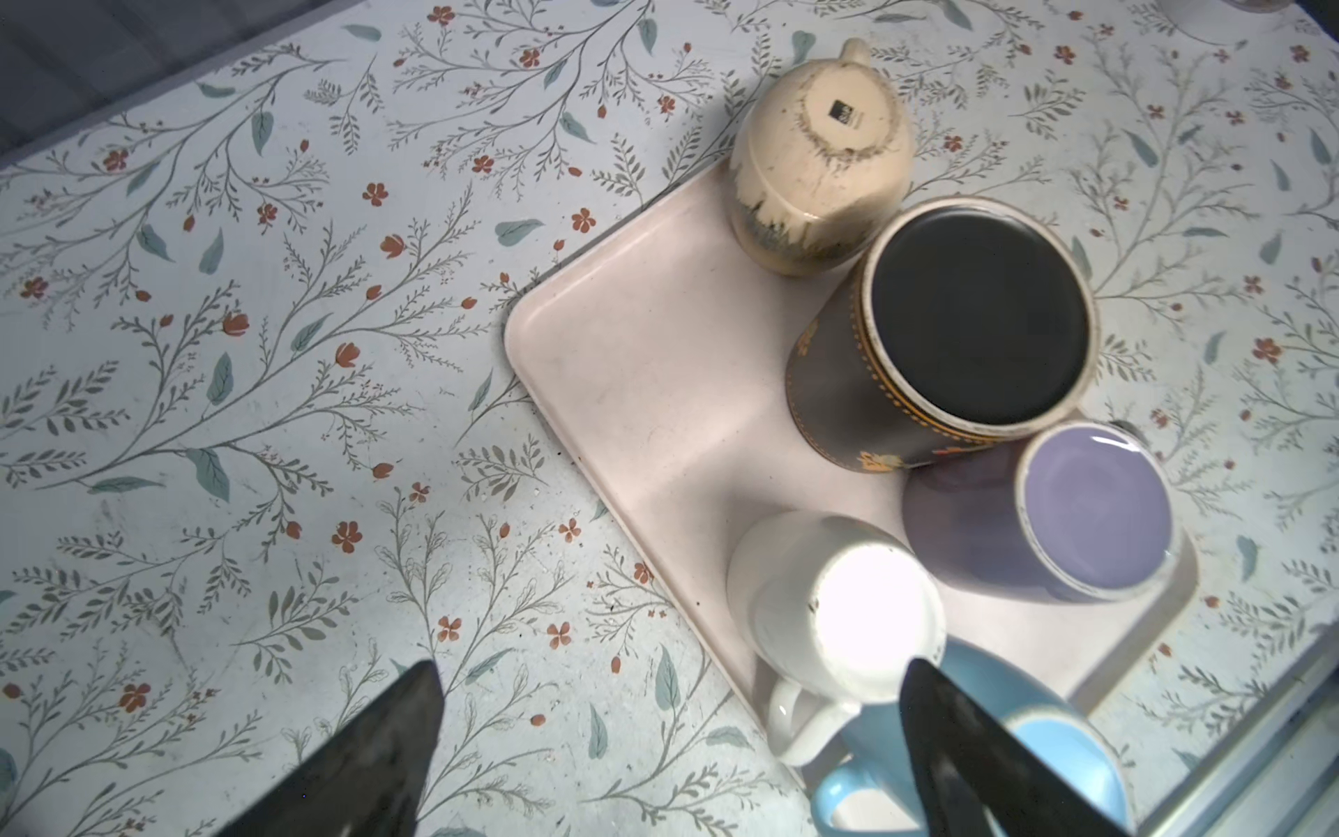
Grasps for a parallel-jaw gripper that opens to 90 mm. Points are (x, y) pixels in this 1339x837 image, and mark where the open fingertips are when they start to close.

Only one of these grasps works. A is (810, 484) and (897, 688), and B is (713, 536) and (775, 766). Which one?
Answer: A

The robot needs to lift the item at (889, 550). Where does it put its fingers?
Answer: [[804, 511], [867, 736]]

